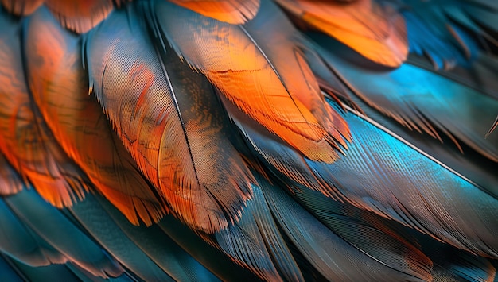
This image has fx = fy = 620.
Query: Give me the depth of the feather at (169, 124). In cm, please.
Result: Maybe 10.6 centimeters.
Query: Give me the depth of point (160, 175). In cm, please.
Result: Maybe 10.5 centimeters.
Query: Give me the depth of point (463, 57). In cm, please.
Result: Maybe 10.8 centimeters.
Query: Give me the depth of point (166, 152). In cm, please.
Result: Maybe 10.5 centimeters.
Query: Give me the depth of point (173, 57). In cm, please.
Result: Maybe 10.8 centimeters.
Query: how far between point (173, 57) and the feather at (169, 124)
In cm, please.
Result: That's roughly 1.2 centimeters.
